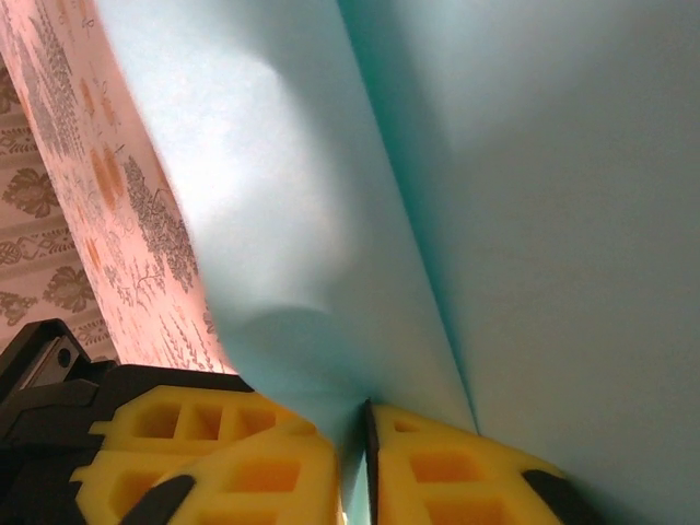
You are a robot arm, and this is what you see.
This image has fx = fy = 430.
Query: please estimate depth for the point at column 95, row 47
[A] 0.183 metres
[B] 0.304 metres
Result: A
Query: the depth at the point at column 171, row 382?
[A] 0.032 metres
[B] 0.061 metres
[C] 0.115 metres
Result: C
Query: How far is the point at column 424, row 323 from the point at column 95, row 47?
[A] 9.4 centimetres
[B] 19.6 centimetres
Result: B
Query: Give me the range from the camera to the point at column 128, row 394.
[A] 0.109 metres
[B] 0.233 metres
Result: A
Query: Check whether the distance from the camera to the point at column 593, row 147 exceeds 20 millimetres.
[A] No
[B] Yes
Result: B
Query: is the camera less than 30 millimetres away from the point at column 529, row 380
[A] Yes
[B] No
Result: B
